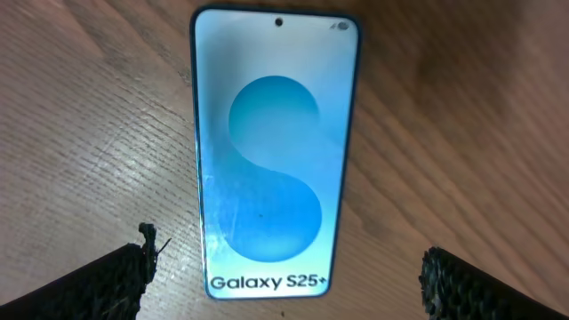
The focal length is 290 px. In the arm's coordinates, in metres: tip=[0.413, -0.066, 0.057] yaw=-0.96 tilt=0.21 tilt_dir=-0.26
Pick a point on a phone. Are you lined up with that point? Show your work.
Phone: pixel (276, 59)
Going straight down, the gripper lands at: (266, 189)
Offset right in the picture ~ 0.005 m
Offset up in the picture ~ 0.064 m
Picture right, in the arm's axes = (cos(yaw), sin(yaw)) = (cos(-0.96), sin(-0.96)) = (0.574, -0.819)
Picture up, in the arm's axes = (-sin(yaw), cos(yaw)) = (0.819, 0.574)
Move = offset right * picture right + offset up * picture up = 0.005 * (0.574, -0.819) + 0.064 * (0.819, 0.574) = (0.055, 0.033) m
Target = tip + move = (0.413, -0.066) + (0.055, 0.033) = (0.468, -0.033) m
Length of the move = sqrt(0.055**2 + 0.033**2) = 0.064 m
Lined up (within 0.02 m)? 0.064 >= 0.02, so no
